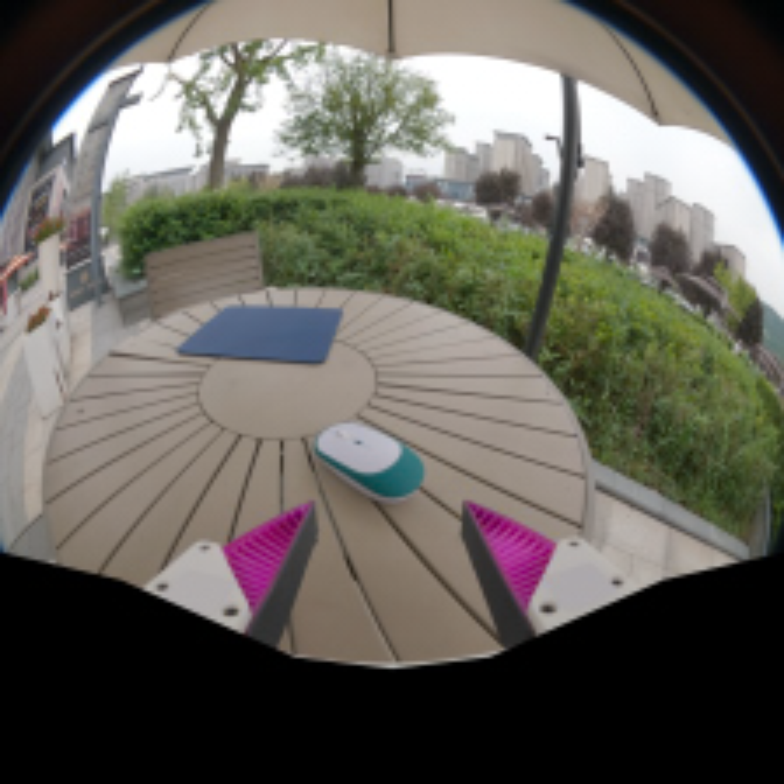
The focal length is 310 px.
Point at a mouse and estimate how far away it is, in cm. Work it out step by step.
Pixel: (372, 463)
Edge pixels: (352, 486), (385, 436)
Size in the image = √((385 - 352)² + (486 - 436)²) = 60 px
True size ≈ 5.1 cm
Depth = focal length × true size / size in the image = 310 × 5.1 / 60 = 26.4 cm
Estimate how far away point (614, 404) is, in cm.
134.2
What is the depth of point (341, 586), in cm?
17.7
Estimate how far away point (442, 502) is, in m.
0.247
